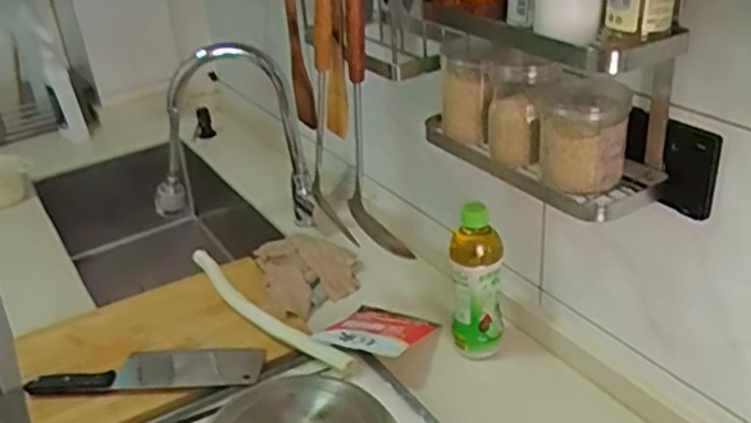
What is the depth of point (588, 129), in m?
0.657
